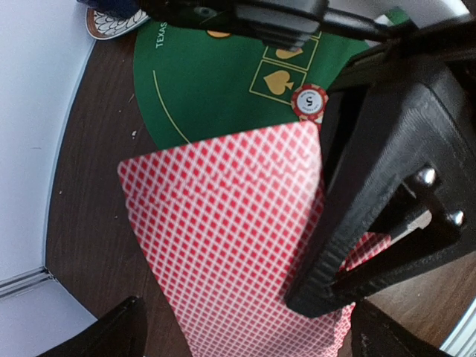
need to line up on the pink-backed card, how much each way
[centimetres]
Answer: left by 0.7 and up by 4.9
